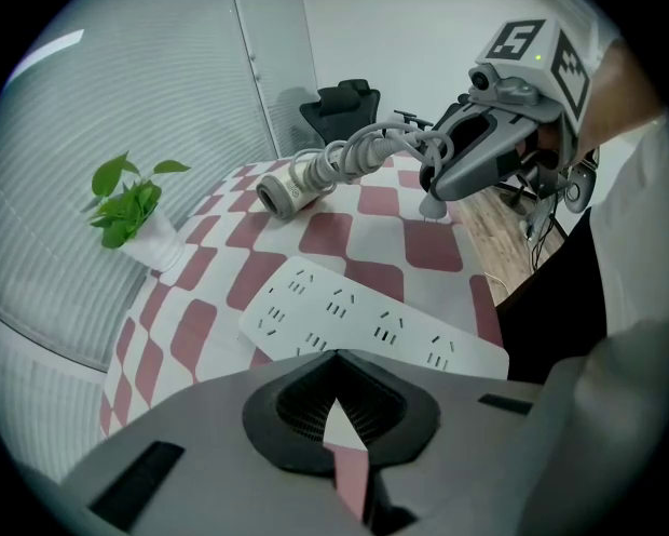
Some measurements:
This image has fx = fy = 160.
**From the camera's point of view, is the white power strip near <366, 319> or point <304, 133> farther away?**
My answer is point <304, 133>.

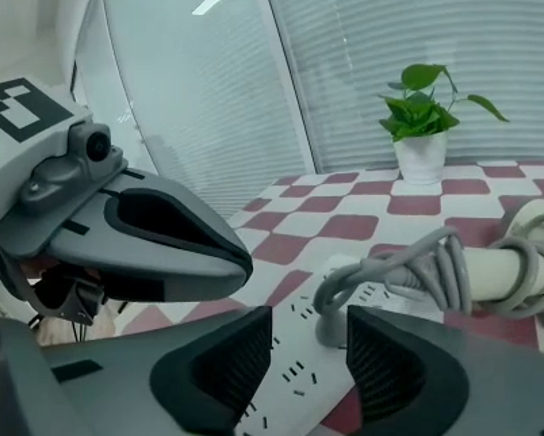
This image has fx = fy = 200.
**From the camera's point of view, is the potted green plant near <424, 127> or the white power strip near <283, 386> farther away?**
My answer is the potted green plant.

